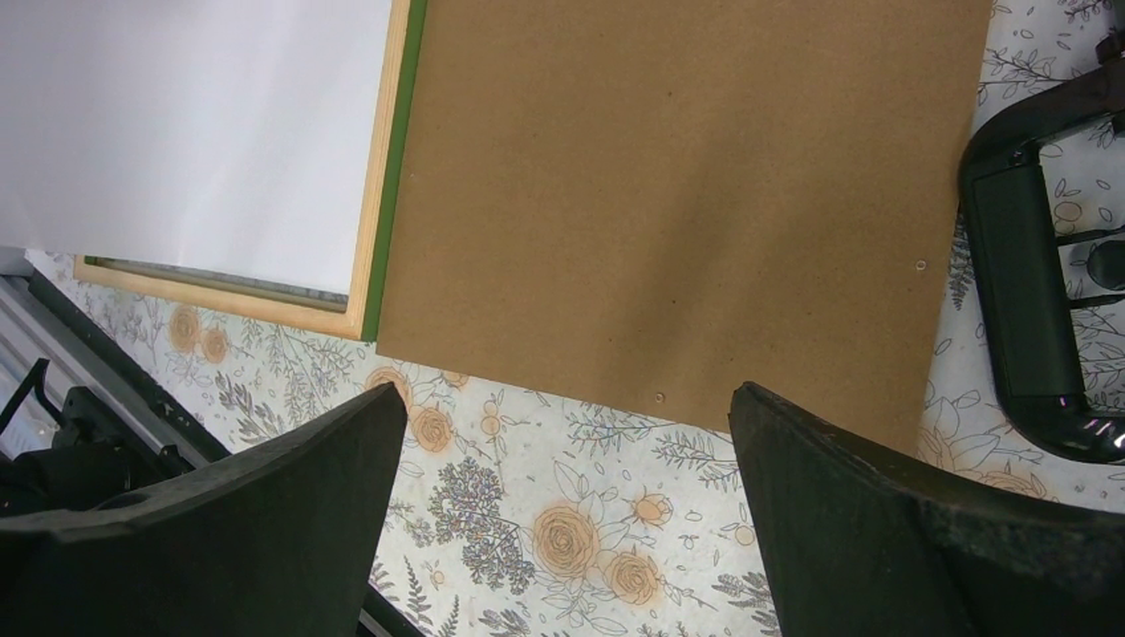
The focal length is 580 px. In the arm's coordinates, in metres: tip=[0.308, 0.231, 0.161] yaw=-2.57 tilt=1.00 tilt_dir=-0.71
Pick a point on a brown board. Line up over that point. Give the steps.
Brown board: pixel (689, 199)
Going straight down, the gripper lands at: (695, 378)
Gap right in the image ≈ -0.001 m
Gap up in the image ≈ 0.092 m
Image right, in the arm's axes = (cos(yaw), sin(yaw)) = (cos(-2.57), sin(-2.57)) = (-0.841, -0.541)
Image up, in the arm's axes = (-sin(yaw), cos(yaw)) = (0.541, -0.841)
Move = gap right × image right + gap up × image up = -0.001 × (-0.841, -0.541) + 0.092 × (0.541, -0.841) = (0.051, -0.077) m
Target = tip + move = (0.308, 0.231) + (0.051, -0.077) = (0.359, 0.154) m
Length of the move = √(0.051² + (-0.077)²) = 0.092 m
Lined up already (within 0.02 m)? 0.092 ≥ 0.02, so no
